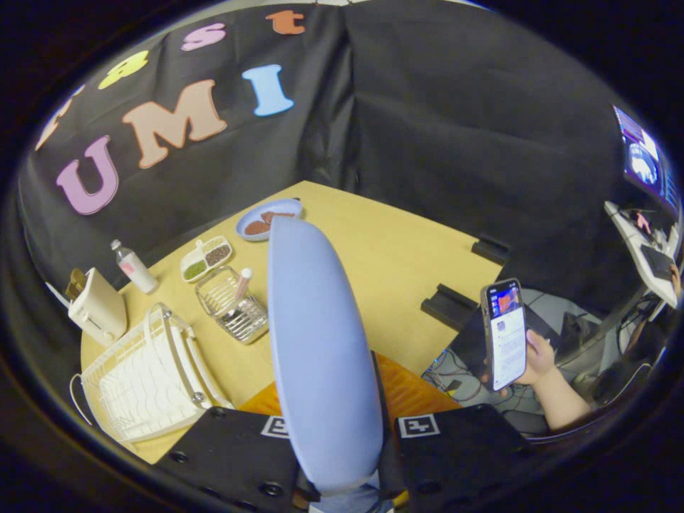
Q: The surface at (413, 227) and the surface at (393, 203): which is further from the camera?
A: The surface at (393, 203), it's more distant.
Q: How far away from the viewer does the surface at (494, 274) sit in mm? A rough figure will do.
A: Estimated at 386 millimeters.
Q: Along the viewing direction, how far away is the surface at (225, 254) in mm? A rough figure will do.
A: I'd estimate 567 millimeters.
